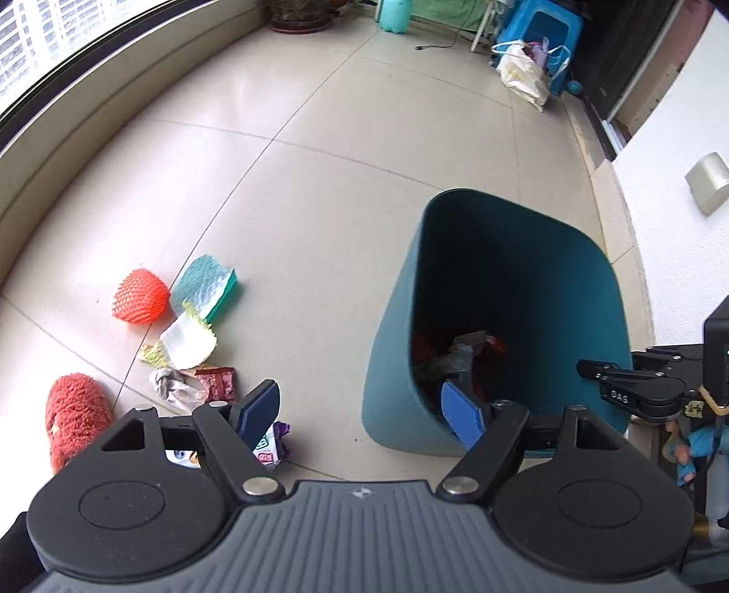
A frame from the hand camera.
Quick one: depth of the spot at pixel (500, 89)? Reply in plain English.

Looking through the camera, the spot at pixel (500, 89) is about 104.6 cm away.

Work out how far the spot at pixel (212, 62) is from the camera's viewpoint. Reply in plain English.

In this image, the depth of the spot at pixel (212, 62) is roughly 87.8 cm.

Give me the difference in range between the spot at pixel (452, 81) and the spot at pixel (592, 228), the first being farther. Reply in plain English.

With the spot at pixel (592, 228) set to zero depth, the spot at pixel (452, 81) sits at 23.1 cm.

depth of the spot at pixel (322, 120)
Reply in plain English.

Along the camera's viewing axis, the spot at pixel (322, 120) is 76.8 cm out.

